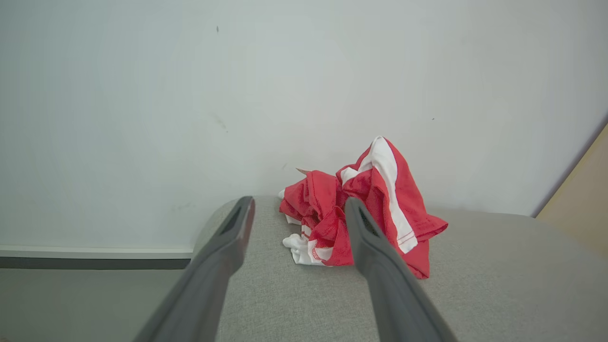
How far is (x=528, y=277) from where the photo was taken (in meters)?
0.369

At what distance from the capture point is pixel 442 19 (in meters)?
0.482

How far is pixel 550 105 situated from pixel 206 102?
1021 mm

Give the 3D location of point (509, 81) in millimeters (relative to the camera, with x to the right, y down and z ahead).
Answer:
(570, -297, 603)

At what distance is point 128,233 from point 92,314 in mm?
185

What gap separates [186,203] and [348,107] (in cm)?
44.6

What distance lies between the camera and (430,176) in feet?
2.330

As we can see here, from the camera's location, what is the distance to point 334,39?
454mm

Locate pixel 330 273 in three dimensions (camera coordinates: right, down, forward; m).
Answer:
(0.035, 0.106, 0.290)

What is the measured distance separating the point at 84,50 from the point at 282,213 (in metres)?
0.428

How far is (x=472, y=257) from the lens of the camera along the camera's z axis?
386 mm

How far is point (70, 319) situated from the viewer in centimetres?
46.1

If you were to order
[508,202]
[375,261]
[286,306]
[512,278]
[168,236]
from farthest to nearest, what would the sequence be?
[508,202] → [168,236] → [512,278] → [286,306] → [375,261]

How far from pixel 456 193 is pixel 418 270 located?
627mm

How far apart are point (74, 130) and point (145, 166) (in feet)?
0.432

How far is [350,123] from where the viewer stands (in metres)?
0.555

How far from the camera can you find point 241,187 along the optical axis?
568 millimetres

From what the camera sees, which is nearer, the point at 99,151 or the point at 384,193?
the point at 384,193

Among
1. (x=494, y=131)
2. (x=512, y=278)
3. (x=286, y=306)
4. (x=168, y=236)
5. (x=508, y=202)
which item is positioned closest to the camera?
(x=286, y=306)

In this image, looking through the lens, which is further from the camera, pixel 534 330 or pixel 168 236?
pixel 168 236

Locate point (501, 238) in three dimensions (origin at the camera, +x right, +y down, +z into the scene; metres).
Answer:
(0.423, 0.104, 0.474)

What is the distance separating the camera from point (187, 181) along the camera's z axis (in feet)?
1.725
